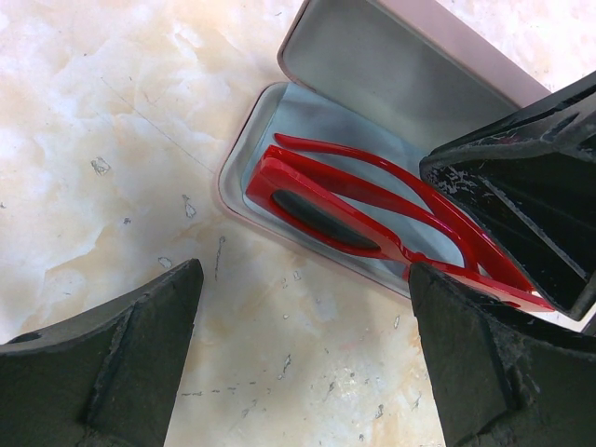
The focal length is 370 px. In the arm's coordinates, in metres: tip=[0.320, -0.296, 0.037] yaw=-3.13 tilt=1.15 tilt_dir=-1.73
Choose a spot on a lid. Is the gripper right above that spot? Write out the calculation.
Lid: at (421, 60)
Spot straight below the gripper: (289, 275)
Gap right in the picture ≈ 0.021 m
Gap up in the picture ≈ 0.065 m
Picture right, in the arm's axes = (cos(yaw), sin(yaw)) = (cos(-3.13), sin(-3.13)) = (-1.000, -0.012)
Picture up, in the arm's axes = (-sin(yaw), cos(yaw)) = (0.012, -1.000)
Move = gap right * picture right + gap up * picture up = 0.021 * (-1.000, -0.012) + 0.065 * (0.012, -1.000) = (-0.020, -0.065) m
Target = tip + move = (0.320, -0.296) + (-0.020, -0.065) = (0.300, -0.361) m
Length of the move = sqrt((-0.020)^2 + (-0.065)^2) = 0.068 m
Lined up (within 0.02 m)? 0.068 >= 0.02, so no
